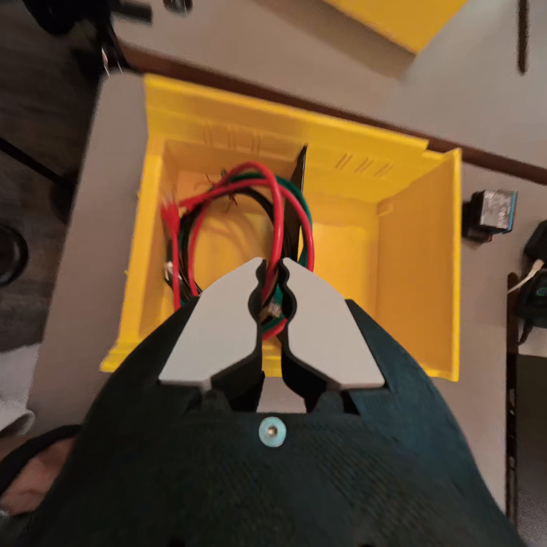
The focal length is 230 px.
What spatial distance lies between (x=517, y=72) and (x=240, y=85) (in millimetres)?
460

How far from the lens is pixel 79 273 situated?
244 mm

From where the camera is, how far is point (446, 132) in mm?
338

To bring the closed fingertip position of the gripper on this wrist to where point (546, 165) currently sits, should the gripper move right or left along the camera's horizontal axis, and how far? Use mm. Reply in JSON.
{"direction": "right", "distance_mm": 439}

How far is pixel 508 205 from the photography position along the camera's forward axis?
1.005ft

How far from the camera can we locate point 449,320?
20.6 centimetres

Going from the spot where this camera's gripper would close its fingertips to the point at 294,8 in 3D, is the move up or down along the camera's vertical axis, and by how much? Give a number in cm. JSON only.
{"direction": "up", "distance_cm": 35.1}

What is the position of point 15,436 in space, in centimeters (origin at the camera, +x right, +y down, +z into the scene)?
(-23.2, 14.7, 20.7)

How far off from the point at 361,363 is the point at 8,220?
4.317 ft

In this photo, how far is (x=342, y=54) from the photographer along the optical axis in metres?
0.32

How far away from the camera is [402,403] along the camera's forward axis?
2.37 inches

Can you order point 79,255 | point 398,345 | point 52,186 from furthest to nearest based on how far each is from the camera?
point 52,186 → point 79,255 → point 398,345

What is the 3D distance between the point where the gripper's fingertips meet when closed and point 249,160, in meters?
0.16

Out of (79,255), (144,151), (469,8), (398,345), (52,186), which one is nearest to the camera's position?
(398,345)

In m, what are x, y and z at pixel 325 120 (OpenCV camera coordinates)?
(0.044, -0.131, 0.197)

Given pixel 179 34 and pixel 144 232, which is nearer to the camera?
pixel 144 232

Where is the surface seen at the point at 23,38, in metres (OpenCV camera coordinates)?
(-1.001, -0.942, 0.920)

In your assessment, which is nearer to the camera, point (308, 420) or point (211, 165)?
point (308, 420)

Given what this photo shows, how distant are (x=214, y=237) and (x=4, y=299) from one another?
3.557 ft

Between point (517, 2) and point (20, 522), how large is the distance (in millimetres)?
853

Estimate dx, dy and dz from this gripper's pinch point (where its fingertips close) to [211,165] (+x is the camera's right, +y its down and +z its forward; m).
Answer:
(-0.070, -0.115, 0.114)

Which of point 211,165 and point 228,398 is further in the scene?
point 211,165

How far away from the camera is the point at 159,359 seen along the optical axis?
0.07 m

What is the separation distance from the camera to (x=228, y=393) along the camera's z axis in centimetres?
7.0

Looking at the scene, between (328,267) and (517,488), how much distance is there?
1.304 ft

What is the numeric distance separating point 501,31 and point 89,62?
135.1 cm

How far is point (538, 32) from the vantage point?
15.48 inches
